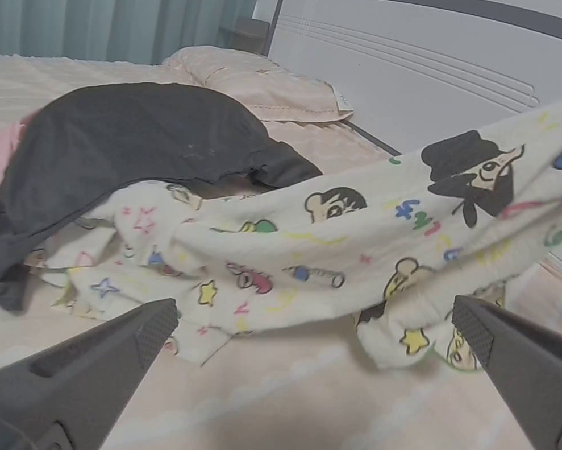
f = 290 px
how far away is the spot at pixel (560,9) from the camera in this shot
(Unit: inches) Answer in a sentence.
Measured from the camera, the spot at pixel (560,9) is 12.2 inches away.
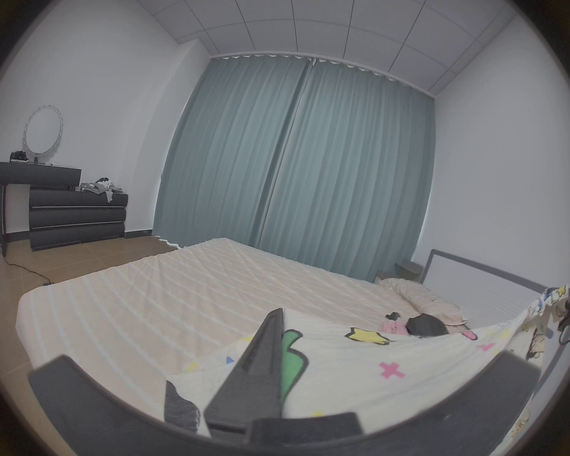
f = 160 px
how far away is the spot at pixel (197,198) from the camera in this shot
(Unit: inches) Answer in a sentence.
Measured from the camera, the spot at pixel (197,198) is 67.1 inches away.
